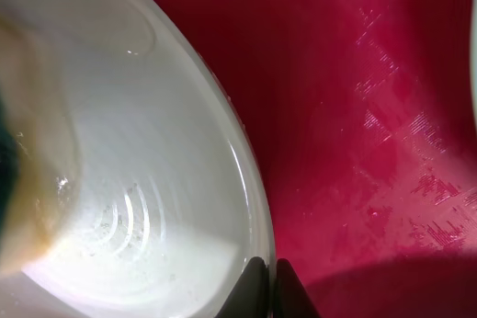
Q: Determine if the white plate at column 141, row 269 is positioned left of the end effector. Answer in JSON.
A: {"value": true}
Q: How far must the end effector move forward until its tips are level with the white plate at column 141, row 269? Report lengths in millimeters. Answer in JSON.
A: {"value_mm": 24}
